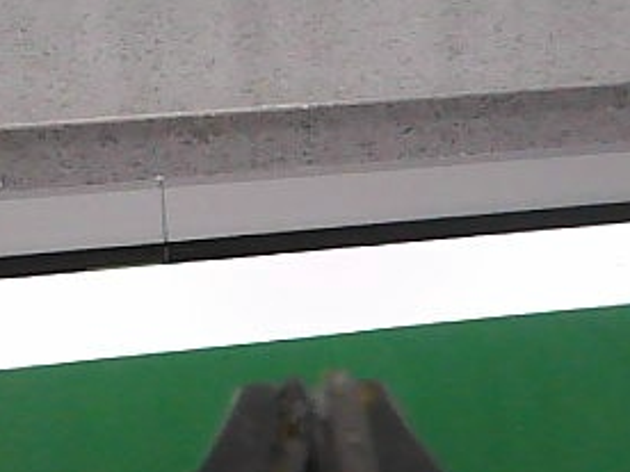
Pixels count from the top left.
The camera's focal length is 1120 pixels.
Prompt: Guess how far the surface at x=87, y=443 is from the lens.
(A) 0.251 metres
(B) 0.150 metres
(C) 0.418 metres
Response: C

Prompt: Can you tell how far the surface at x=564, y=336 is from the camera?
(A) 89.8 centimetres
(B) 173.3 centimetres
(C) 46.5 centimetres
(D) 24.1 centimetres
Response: C

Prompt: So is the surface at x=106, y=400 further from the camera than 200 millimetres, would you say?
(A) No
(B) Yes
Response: B

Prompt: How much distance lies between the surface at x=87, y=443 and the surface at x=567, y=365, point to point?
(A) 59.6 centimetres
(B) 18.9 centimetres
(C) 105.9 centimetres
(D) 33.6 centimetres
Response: B

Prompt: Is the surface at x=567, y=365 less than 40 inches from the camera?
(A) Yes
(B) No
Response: A

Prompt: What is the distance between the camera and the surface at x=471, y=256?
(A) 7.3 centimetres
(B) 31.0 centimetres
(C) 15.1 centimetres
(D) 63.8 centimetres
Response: D

